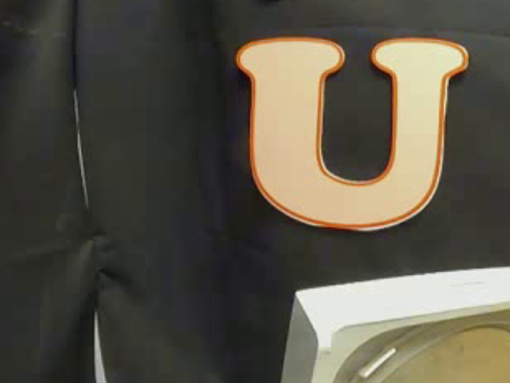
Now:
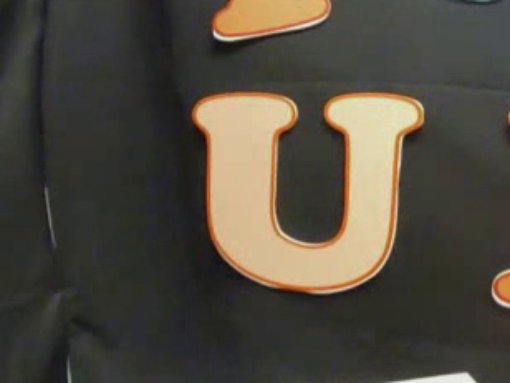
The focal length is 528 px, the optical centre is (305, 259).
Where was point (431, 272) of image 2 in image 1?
[473, 209]
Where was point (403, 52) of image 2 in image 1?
[444, 4]
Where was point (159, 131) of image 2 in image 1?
[196, 79]
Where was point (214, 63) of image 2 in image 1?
[258, 11]
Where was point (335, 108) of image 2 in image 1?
[382, 51]
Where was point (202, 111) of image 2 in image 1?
[247, 55]
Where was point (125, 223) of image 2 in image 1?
[162, 169]
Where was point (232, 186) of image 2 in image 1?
[277, 126]
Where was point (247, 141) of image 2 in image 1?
[293, 83]
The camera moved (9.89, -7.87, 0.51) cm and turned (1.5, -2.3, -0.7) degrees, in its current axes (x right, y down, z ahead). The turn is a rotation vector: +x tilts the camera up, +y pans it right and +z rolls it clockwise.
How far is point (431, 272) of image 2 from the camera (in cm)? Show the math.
Match in image 1: (473, 209)
Lens distortion: too large to triangulate
Estimated depth ≈ 70.7 cm
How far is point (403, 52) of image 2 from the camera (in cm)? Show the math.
Match in image 1: (444, 4)
Lens distortion: too large to triangulate
Estimated depth ≈ 66.4 cm
